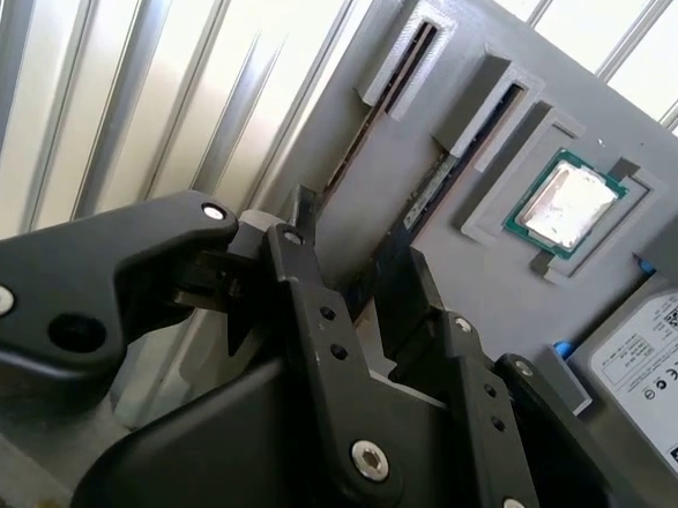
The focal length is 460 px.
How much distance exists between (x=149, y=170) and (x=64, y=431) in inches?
5.79

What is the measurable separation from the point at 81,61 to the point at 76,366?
0.15m

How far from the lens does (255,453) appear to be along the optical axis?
6.3 centimetres

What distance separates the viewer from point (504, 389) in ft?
0.33

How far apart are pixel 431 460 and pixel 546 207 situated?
0.14 meters

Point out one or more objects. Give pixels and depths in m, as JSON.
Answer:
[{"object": "hard drive", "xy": [660, 371], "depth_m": 0.191}, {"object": "square silver CPU chip", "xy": [567, 202], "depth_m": 0.184}, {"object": "ram", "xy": [423, 198], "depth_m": 0.178}]

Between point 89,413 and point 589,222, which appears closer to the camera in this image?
point 89,413

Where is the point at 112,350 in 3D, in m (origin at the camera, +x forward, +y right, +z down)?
(0.061, -0.031, 0.013)

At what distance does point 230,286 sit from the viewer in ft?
0.36

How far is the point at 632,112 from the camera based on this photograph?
18.0 cm

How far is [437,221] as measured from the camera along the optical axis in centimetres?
19.7

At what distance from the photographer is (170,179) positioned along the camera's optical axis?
18.8 centimetres

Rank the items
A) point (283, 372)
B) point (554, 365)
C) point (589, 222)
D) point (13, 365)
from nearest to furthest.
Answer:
point (13, 365), point (283, 372), point (589, 222), point (554, 365)

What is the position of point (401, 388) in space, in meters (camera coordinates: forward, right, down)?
(0.091, 0.012, 0.027)

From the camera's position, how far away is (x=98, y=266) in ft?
0.24

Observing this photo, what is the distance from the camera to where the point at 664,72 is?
17.9cm

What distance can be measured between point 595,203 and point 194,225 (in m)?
0.16

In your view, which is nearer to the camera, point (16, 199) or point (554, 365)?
point (16, 199)
